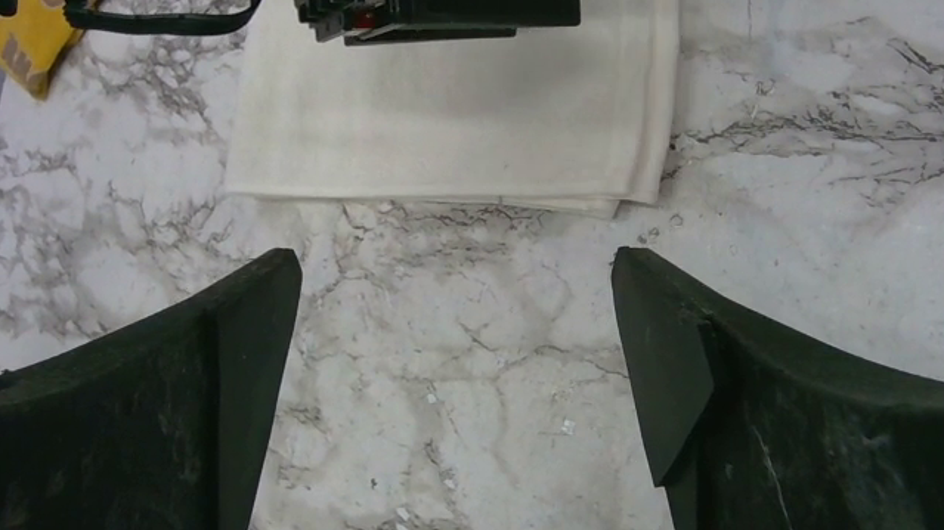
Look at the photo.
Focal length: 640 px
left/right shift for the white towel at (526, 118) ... 0.031 meters right
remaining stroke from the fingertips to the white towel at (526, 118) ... 0.167 meters
